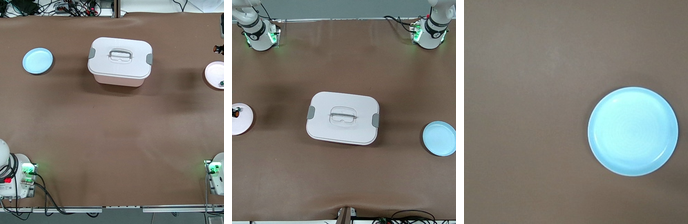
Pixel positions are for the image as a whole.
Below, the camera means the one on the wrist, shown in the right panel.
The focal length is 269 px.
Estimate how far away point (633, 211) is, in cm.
60.2
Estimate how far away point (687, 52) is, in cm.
53.8
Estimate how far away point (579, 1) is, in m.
0.54
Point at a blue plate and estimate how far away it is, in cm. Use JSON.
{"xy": [634, 130], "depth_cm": 56.7}
